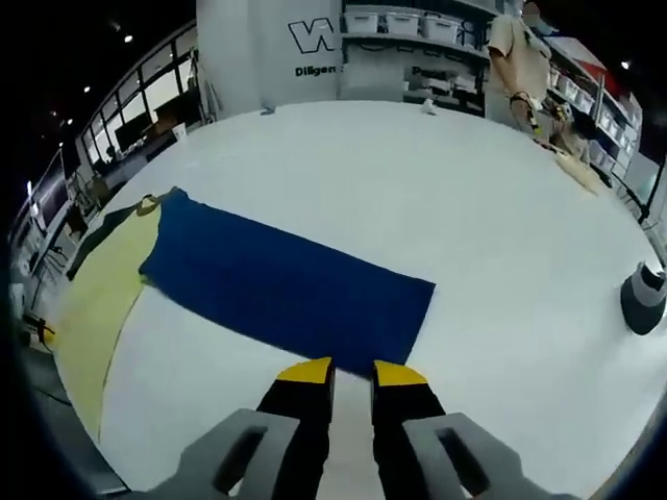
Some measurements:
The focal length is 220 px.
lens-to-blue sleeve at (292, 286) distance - 15 cm
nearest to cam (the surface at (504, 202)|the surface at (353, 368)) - The surface at (353, 368)
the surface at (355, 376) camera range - 12 cm
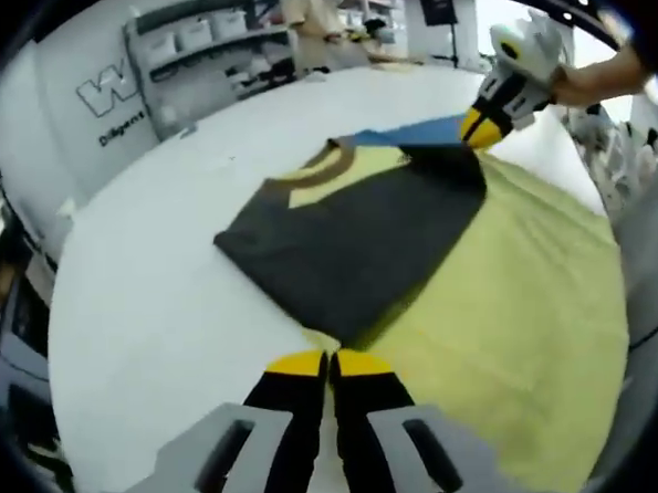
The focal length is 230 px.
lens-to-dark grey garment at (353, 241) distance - 19 cm
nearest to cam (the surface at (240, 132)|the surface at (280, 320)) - The surface at (280, 320)
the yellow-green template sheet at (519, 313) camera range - 13 cm
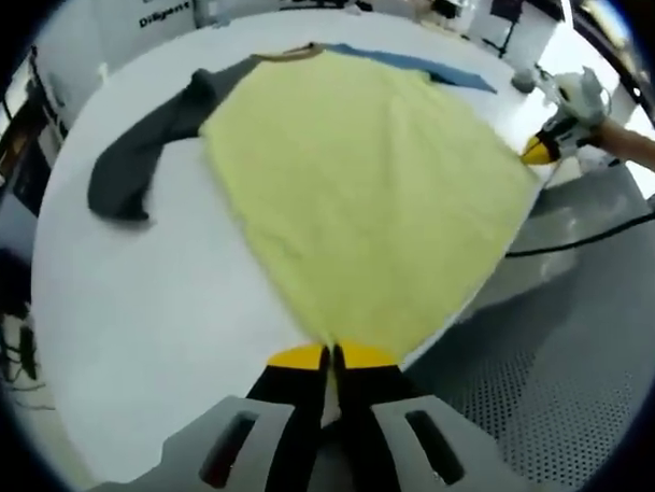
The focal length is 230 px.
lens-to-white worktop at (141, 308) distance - 14 cm
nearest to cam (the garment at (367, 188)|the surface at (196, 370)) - The surface at (196, 370)
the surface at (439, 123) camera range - 22 cm
